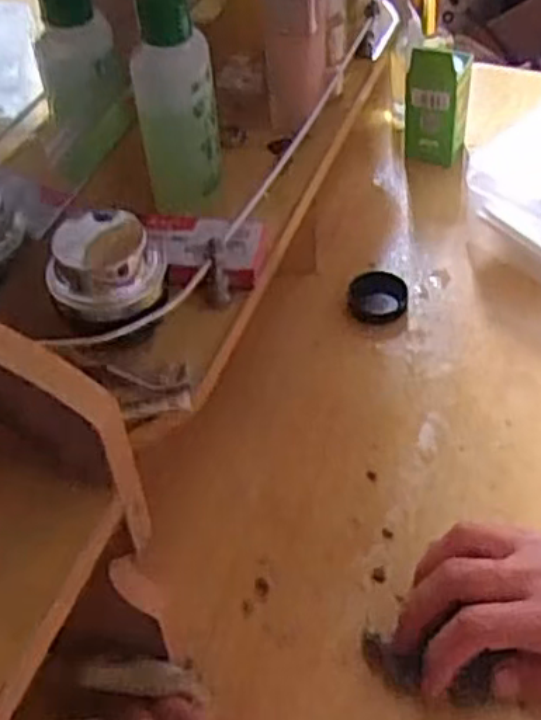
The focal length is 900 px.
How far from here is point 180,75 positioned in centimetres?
43.6

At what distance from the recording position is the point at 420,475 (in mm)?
501

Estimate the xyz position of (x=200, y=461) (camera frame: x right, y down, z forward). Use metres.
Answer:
(-0.036, 0.053, 0.492)

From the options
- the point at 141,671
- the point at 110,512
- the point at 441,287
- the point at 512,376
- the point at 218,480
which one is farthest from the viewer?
the point at 441,287

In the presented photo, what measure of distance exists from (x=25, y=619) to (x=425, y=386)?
309 millimetres

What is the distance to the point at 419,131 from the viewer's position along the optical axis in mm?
659

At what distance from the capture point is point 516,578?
40.8 cm

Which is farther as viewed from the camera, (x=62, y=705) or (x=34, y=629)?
(x=62, y=705)

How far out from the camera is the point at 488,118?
737 mm

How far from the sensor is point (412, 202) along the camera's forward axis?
648 millimetres

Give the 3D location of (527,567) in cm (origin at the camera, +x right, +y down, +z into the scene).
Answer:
(11.9, 9.6, 41.2)

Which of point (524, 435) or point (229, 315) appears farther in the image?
point (524, 435)

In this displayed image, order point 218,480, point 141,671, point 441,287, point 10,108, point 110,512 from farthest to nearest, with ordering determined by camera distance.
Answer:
point 10,108 → point 441,287 → point 218,480 → point 141,671 → point 110,512

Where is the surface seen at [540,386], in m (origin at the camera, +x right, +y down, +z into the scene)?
(0.163, 0.016, 0.530)

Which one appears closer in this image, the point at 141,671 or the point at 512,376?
the point at 141,671

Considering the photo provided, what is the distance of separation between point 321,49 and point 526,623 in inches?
13.75

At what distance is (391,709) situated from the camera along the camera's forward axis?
0.415 meters

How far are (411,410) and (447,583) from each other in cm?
13.6

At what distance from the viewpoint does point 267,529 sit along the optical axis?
1.562 feet

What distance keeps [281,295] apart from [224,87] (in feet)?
0.442

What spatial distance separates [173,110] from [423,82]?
0.252 metres

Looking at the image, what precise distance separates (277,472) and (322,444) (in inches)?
1.24

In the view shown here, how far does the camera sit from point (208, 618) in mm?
448
